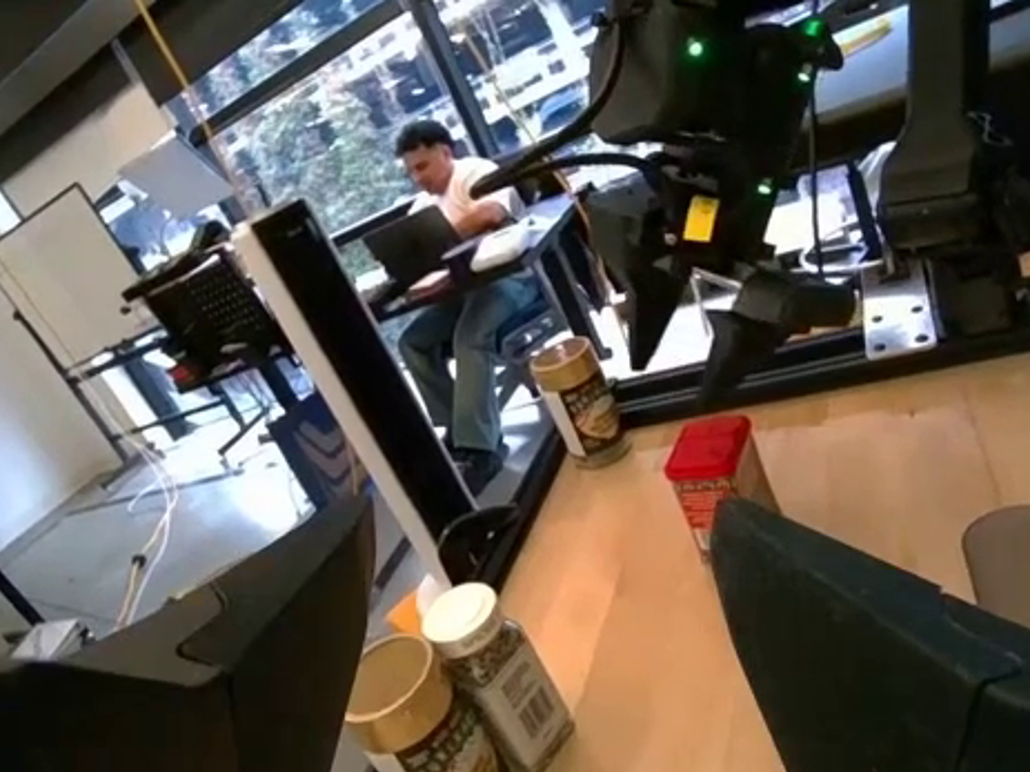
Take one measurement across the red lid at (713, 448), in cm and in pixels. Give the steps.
Actual size ≈ 4.4 cm
Edge pixels: (675, 448), (744, 448)
Size in the image = 744 - 675 = 69 px
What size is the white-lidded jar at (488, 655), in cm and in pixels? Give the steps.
Actual size ≈ 11.4 cm
Edge pixels: (445, 592), (554, 752)
Size in the image = sqrt((554 - 445)^2 + (752 - 592)^2) = 194 px
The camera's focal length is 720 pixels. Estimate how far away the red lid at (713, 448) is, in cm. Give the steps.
Depth = focal length * actual size / size in the image = 720 * 4.4 / 69 = 45.9 cm
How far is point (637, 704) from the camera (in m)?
0.423
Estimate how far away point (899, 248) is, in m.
0.541
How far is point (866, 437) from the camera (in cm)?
53.4
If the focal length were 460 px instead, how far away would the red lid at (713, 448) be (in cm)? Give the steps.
Depth = focal length * actual size / size in the image = 460 * 4.4 / 69 = 29.3 cm
